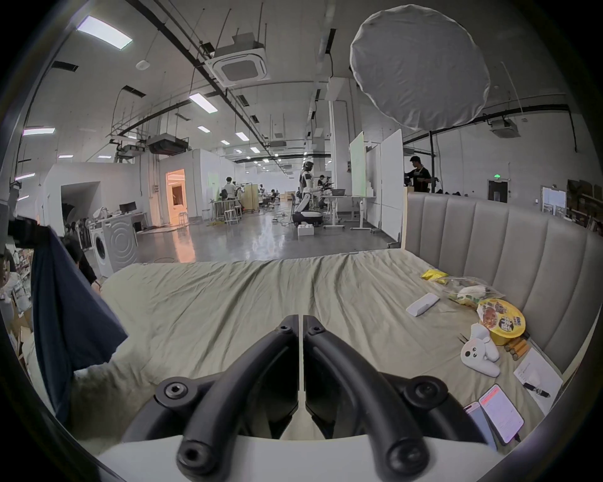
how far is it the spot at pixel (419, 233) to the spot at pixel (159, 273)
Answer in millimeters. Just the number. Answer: 1467
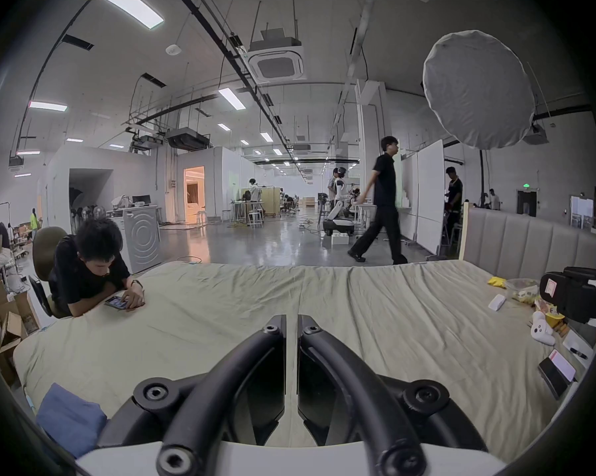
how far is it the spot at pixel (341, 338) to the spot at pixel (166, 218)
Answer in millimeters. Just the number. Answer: 7744
